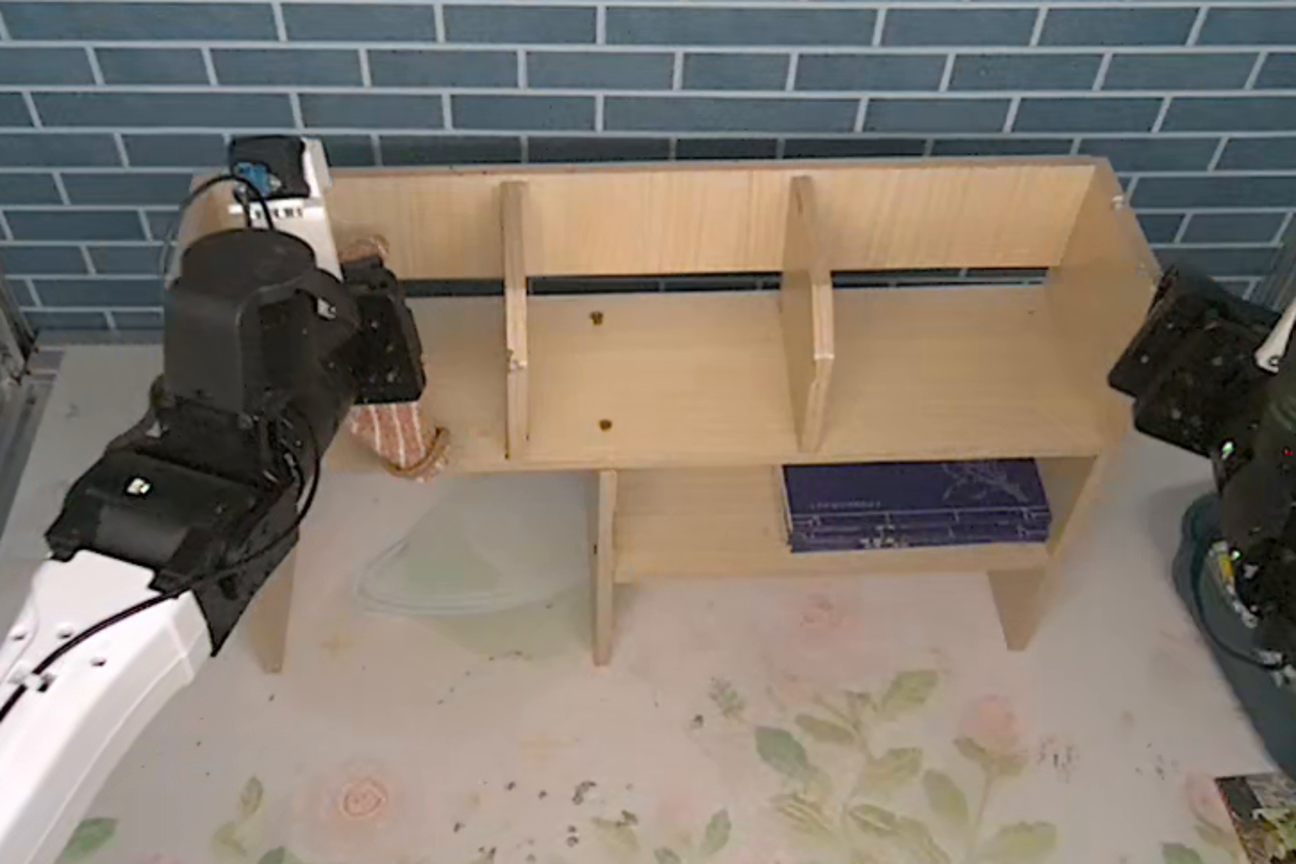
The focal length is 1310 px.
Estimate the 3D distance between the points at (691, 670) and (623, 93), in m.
0.466
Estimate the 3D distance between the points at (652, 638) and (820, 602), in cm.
13.9
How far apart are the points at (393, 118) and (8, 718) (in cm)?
71.6
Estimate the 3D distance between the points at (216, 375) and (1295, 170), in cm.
98.8
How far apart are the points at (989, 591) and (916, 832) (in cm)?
22.4
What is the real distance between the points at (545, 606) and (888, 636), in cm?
27.2
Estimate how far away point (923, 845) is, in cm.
92.1
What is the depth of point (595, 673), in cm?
100.9
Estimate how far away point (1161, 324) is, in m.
0.585
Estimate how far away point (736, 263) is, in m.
0.880
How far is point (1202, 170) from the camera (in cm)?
113.6
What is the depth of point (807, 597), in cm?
105.9
